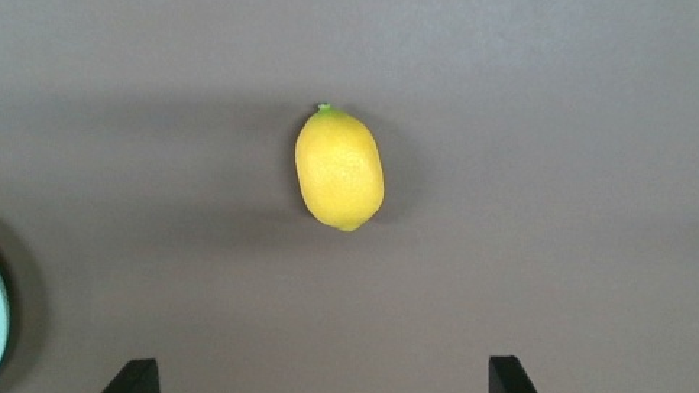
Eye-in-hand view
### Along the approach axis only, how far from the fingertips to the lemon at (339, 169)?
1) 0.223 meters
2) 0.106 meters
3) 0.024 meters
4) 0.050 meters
1) 0.223 meters

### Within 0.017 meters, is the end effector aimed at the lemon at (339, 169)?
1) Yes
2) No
2) No

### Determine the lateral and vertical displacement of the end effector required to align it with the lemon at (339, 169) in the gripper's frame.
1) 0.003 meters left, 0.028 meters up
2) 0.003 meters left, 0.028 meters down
1) 0.003 meters left, 0.028 meters up

